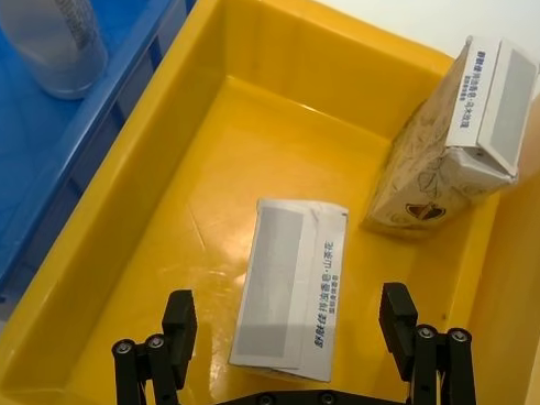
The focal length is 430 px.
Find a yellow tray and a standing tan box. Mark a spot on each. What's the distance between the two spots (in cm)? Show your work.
Yellow tray: pixel (106, 270), depth ≈ 21.7 cm
Standing tan box: pixel (426, 170), depth ≈ 19.1 cm
Gap in the image plane ≈ 15.8 cm
Depth gap = 21.7 - 19.1 = 2.6 cm
Total distance = sqrt(gap in the image plane^2 + depth gap^2) = sqrt(15.8^2 + 2.6^2) = 16.0 cm
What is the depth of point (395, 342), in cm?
16.0
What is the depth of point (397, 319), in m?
0.16
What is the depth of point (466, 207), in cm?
20.7
